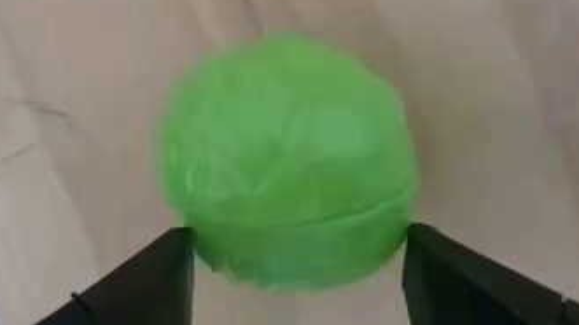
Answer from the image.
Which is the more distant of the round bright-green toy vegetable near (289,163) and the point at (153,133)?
From the camera's viewpoint, the farther of the round bright-green toy vegetable near (289,163) and the point at (153,133) is the point at (153,133).
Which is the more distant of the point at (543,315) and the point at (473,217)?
From the camera's viewpoint, the farther of the point at (543,315) and the point at (473,217) is the point at (473,217).
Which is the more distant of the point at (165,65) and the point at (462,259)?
From the camera's viewpoint, the farther of the point at (165,65) and the point at (462,259) is the point at (165,65).
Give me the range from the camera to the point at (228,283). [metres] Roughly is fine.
The range from the camera to the point at (228,283) is 0.15 m.
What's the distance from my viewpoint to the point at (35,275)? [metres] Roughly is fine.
The distance from the camera to the point at (35,275) comes out to 0.16 m.
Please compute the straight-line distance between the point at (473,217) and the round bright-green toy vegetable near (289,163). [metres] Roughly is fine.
The distance from the point at (473,217) to the round bright-green toy vegetable near (289,163) is 0.05 m.
